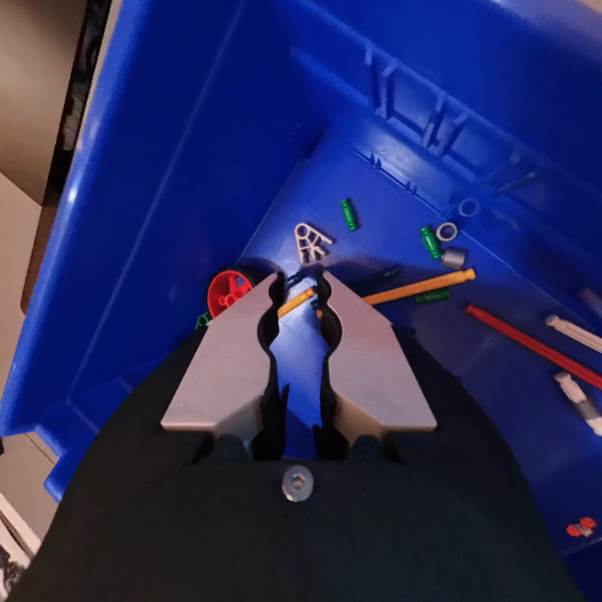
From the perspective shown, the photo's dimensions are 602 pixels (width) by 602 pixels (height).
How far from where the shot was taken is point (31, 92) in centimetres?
20.8

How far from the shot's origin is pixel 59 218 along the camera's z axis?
0.270 ft

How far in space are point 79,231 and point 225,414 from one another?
77 millimetres

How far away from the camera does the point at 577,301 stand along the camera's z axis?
11.9cm

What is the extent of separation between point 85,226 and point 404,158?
12.2 centimetres

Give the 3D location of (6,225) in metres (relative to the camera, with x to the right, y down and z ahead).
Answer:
(-0.281, -0.072, 0.249)

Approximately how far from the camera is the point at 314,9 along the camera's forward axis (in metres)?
0.072

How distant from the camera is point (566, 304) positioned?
126 millimetres

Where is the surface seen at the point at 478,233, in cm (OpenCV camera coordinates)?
(8.5, -3.2, 12.5)

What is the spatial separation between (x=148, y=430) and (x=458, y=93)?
10.9cm

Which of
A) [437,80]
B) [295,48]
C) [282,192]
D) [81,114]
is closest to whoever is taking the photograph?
[437,80]

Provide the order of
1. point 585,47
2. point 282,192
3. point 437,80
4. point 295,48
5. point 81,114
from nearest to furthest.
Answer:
1. point 585,47
2. point 437,80
3. point 295,48
4. point 282,192
5. point 81,114

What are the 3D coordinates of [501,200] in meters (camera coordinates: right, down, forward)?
(0.068, -0.034, 0.088)

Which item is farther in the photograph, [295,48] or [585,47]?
[295,48]

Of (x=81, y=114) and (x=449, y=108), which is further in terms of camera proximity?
(x=81, y=114)

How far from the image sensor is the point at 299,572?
3.9cm

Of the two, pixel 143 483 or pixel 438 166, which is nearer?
pixel 143 483

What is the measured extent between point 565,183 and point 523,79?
0.030 metres

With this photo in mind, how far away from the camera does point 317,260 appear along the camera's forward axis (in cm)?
16.0

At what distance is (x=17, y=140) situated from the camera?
22.3cm

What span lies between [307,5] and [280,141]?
0.058m

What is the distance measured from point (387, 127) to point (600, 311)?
11.7 centimetres

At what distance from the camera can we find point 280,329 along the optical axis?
178 mm
